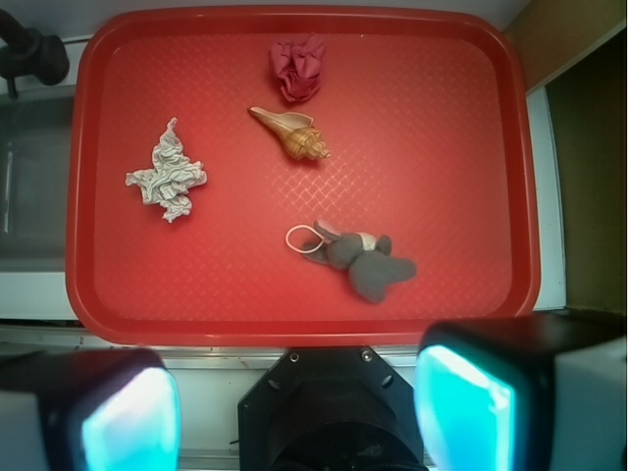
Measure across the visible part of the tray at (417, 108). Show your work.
Real size ≈ 39.4 cm
Edge pixels: (71, 176), (533, 176)
Size in pixels = 533 - 71 = 462 px
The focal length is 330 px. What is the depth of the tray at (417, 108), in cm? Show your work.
Distance from the camera = focal length · real size / size in pixels = 330 · 39.4 / 462 = 28.1 cm
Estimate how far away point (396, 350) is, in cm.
26.2
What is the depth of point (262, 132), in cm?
27.8
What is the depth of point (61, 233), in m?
0.278
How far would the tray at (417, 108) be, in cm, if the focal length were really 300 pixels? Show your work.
Distance from the camera = focal length · real size / size in pixels = 300 · 39.4 / 462 = 25.6 cm
